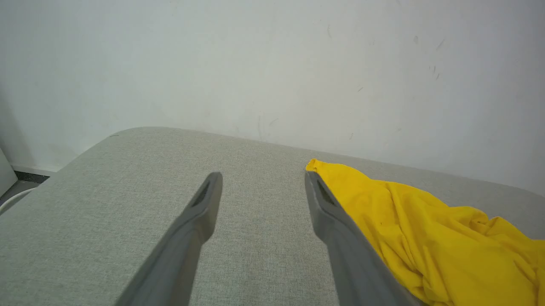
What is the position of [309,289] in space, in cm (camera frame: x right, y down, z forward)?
(3.4, 12.7, 18.6)

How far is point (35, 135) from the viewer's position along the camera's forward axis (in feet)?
2.00

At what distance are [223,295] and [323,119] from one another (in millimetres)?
482

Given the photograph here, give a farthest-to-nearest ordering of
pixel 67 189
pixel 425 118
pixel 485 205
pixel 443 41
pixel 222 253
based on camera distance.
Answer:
pixel 425 118, pixel 443 41, pixel 485 205, pixel 67 189, pixel 222 253

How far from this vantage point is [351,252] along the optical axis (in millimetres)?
62

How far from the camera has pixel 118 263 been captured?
7.23 inches

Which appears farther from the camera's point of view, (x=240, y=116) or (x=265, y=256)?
(x=240, y=116)

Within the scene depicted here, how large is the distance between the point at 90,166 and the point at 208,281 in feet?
0.85

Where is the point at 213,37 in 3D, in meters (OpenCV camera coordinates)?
(-0.130, -0.251, 0.472)

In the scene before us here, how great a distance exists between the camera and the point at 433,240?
202 millimetres

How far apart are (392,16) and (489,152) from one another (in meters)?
0.55

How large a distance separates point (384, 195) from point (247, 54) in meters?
0.41

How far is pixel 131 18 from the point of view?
45.1 centimetres

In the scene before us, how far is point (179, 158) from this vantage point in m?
0.33

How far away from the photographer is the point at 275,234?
22.9cm

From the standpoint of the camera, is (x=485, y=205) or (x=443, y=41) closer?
(x=485, y=205)

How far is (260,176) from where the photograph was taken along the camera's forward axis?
1.045 feet

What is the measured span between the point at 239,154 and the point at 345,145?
363 mm

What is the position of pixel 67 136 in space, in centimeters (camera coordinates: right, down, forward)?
(-61.5, -3.5, 61.2)

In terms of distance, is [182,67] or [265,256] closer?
[265,256]

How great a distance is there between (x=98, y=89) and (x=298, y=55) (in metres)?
0.52

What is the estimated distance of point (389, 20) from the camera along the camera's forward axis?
0.45 metres

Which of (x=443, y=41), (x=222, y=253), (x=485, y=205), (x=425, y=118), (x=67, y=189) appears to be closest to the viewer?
(x=222, y=253)
